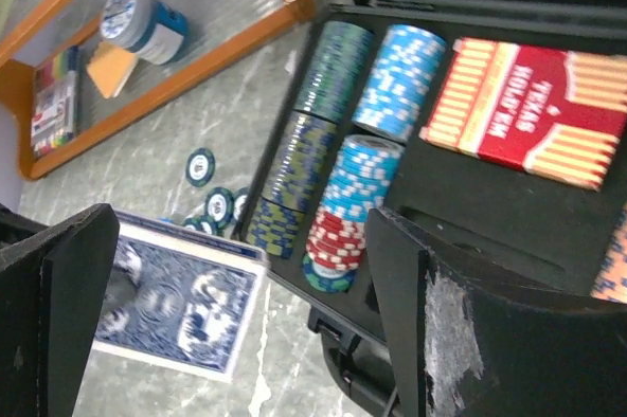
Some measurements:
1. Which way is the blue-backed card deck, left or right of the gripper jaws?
left
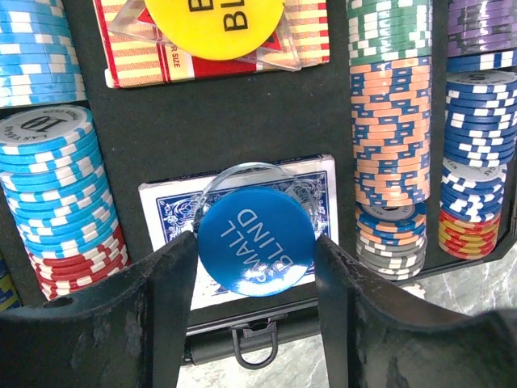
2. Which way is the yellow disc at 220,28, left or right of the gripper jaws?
left
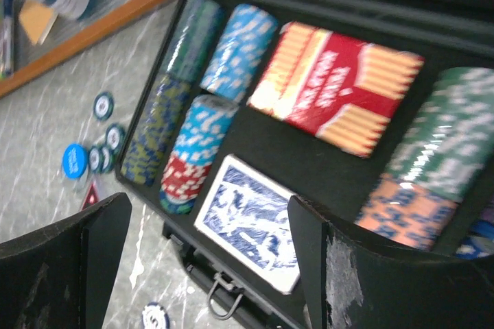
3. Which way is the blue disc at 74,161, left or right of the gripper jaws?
left
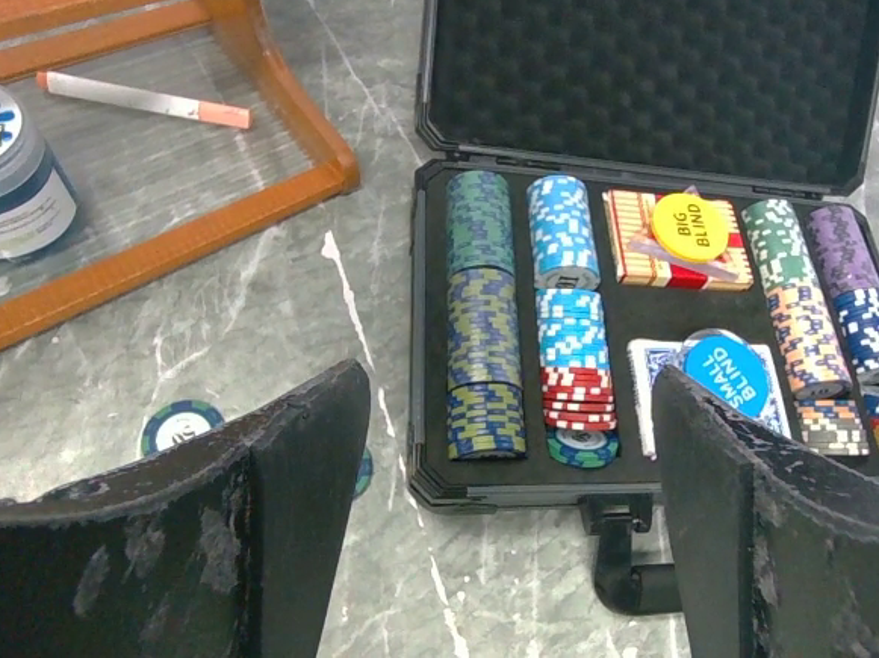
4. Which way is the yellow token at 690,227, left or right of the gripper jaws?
right
